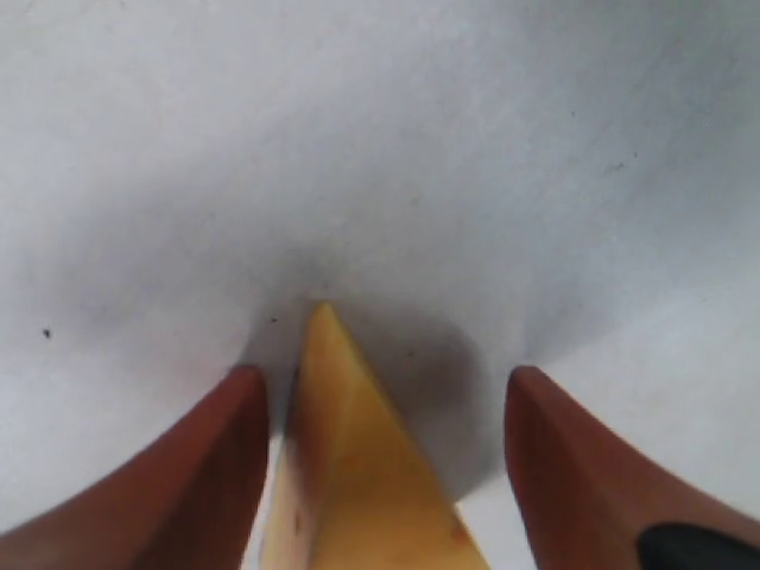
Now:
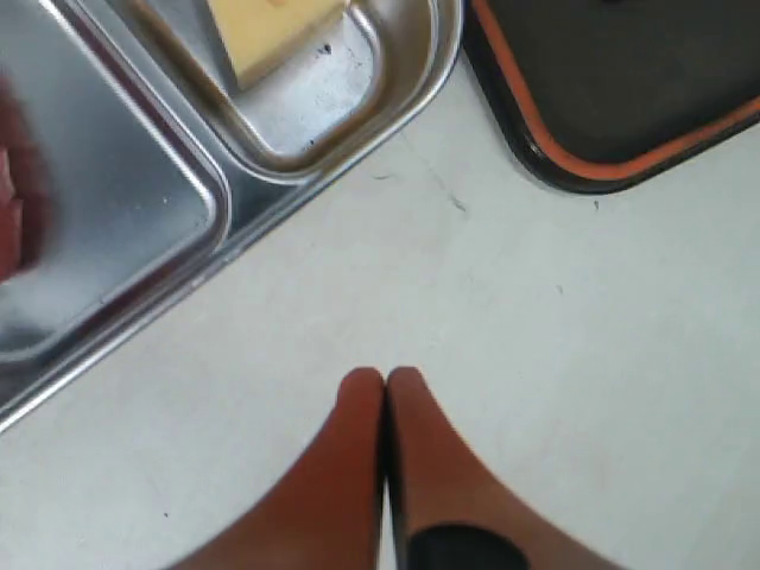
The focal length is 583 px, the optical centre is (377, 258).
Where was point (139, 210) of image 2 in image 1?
out of view
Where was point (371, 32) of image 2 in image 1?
out of view
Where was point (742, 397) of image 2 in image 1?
out of view
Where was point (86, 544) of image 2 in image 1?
out of view
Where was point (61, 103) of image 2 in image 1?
out of view
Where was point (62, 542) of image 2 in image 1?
out of view
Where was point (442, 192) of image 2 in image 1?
out of view
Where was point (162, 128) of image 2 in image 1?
out of view
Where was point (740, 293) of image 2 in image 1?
out of view
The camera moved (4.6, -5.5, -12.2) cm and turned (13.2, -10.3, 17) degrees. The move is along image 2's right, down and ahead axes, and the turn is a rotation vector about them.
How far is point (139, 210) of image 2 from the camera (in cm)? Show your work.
In image 1: out of view, so can't triangulate
Estimated depth ~ 21.8 cm
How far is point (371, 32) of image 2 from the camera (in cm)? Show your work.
In image 1: out of view, so can't triangulate
Estimated depth ~ 22.8 cm
